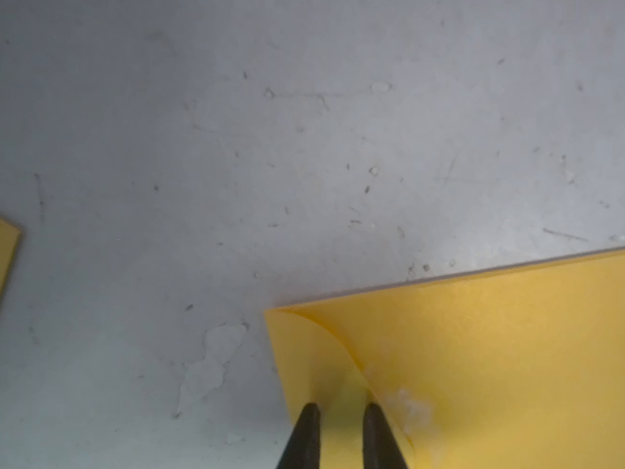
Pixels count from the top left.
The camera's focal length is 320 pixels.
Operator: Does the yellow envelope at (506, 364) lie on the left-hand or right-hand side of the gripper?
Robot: Right.
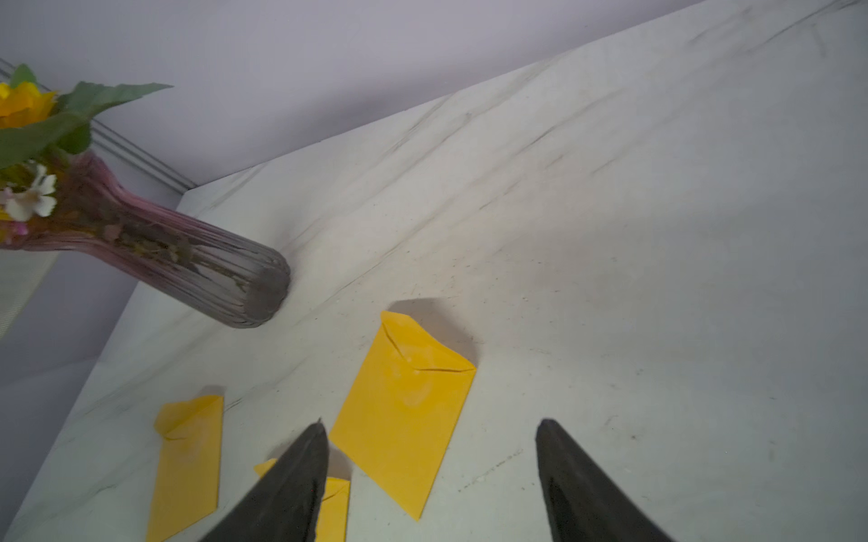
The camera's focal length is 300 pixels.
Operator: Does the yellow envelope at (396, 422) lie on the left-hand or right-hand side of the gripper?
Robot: Left.
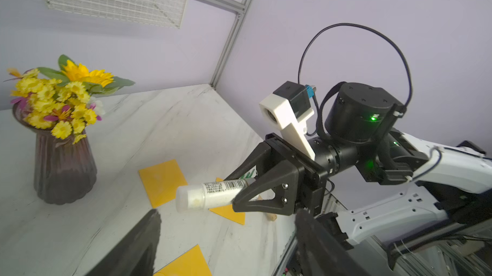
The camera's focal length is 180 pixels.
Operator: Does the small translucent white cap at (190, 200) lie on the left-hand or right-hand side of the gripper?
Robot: Left.
